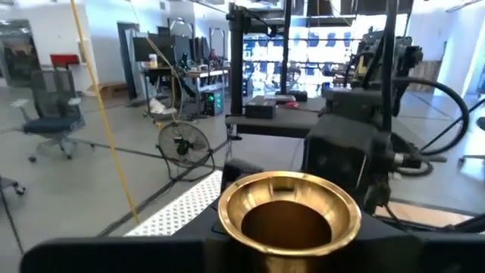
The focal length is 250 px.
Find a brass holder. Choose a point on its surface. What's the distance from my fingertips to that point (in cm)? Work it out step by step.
Where the fingertips would meet: at (267, 181), depth ≈ 11.0 cm
Brass holder: at (290, 215), depth ≈ 8.6 cm
Forward = object depth − fingertip depth = 8.6 − 11.0 = -2.4 cm
Right of the fingertips ≈ 0.6 cm
Down from the fingertips ≈ 0.8 cm
Total distance = √(forward² + right² + down²) = √((-2.4)² + 0.6² + 0.8²) = 2.6 cm
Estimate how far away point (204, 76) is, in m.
4.67
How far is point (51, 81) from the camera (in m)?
3.00
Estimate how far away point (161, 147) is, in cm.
252.1
